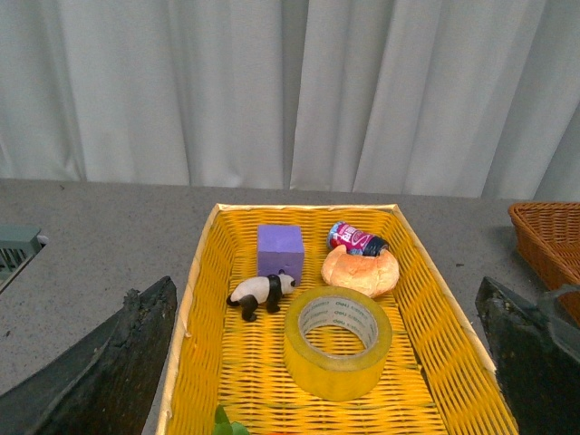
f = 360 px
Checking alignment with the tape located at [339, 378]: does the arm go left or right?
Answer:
right
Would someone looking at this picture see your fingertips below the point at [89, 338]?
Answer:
no
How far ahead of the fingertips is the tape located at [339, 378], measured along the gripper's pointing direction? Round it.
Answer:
6 inches
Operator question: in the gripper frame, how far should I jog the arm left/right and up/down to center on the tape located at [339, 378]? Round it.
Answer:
right 1 inch / down 9 inches
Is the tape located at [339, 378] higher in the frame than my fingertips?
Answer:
no
